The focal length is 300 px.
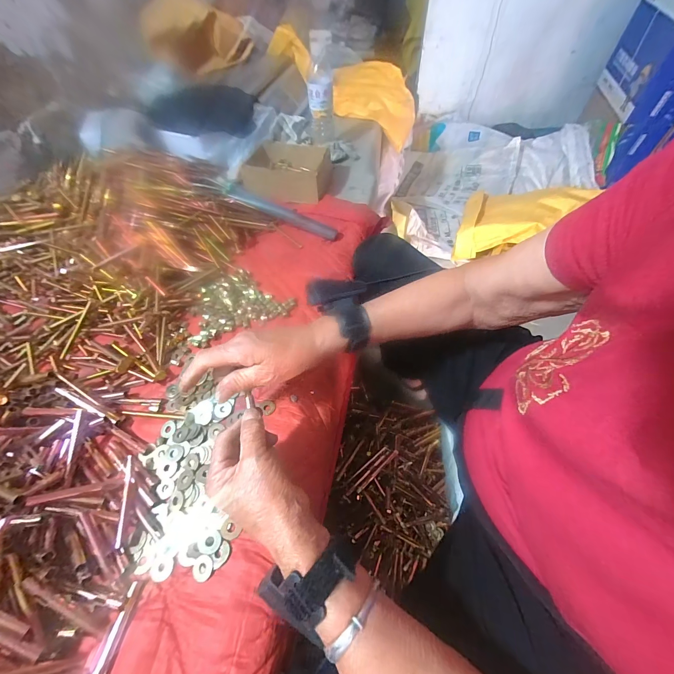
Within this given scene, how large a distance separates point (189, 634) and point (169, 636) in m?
0.019

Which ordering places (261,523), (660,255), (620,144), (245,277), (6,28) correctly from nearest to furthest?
(660,255)
(261,523)
(245,277)
(6,28)
(620,144)

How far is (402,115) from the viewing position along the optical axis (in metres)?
1.037

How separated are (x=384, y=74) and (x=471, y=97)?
27.75 inches

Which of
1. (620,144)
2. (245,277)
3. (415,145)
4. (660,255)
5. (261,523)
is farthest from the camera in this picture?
(415,145)

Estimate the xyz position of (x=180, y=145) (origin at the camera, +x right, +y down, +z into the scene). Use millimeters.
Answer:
(-393, -481, 753)

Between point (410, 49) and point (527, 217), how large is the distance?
64.15 inches

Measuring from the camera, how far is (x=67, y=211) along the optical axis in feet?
1.914

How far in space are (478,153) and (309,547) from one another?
1733mm

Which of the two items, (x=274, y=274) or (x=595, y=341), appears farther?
(x=274, y=274)

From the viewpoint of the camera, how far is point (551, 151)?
1.299m

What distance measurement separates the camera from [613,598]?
0.597 feet

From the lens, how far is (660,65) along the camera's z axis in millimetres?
1098

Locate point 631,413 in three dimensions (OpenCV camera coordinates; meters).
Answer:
(0.185, 0.048, 0.189)

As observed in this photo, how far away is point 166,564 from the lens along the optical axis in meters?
0.301

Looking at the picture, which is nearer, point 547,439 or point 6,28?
point 547,439

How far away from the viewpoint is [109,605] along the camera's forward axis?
0.276 meters

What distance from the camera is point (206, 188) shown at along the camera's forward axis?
1.883 feet

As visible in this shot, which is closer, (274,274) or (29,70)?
(274,274)

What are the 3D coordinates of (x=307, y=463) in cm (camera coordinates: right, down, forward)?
(-3.5, 15.3, 36.2)

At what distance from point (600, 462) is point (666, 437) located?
45mm

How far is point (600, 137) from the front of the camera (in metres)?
1.247

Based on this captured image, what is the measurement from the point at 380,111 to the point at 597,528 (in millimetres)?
1181
